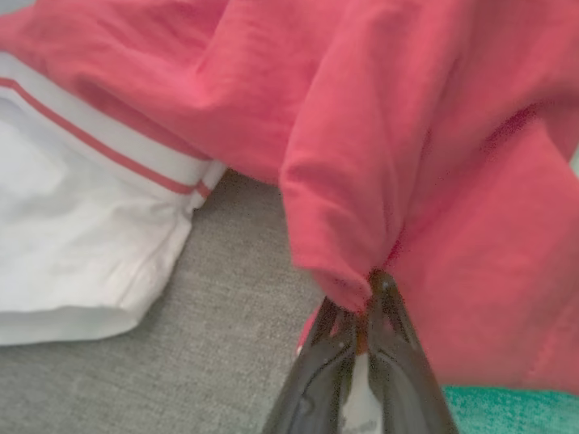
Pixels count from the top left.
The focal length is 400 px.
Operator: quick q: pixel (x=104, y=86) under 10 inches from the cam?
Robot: Yes
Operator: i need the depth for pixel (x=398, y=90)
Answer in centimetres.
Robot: Around 8.8 centimetres.
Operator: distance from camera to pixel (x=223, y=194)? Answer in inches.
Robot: The camera is 5.7 inches from pixel (x=223, y=194).
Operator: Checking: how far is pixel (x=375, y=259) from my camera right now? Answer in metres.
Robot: Roughly 0.092 metres.
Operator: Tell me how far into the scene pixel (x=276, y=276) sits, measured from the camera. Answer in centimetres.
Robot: 12.2 centimetres, roughly.
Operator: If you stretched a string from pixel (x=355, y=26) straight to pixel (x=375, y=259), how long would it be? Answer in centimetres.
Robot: Just about 5.3 centimetres.
